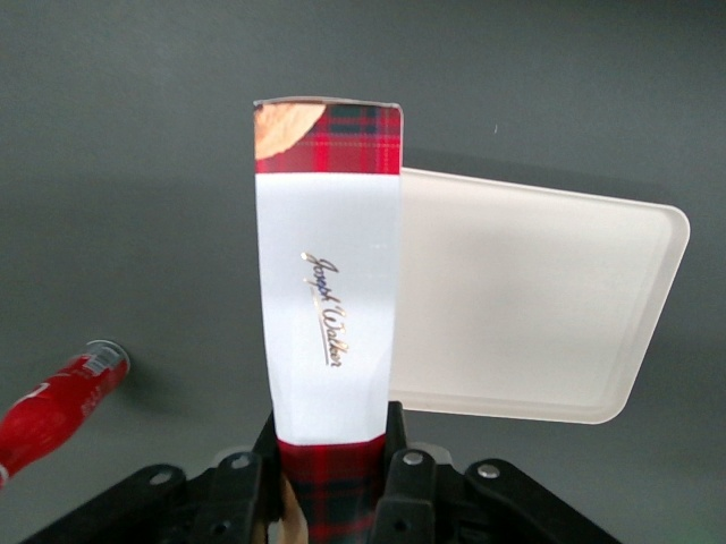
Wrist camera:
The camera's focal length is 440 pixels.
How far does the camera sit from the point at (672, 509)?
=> ~60.3 cm.
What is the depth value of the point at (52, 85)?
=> ~39.4 cm.
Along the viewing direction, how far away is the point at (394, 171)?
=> ~10.9 cm.
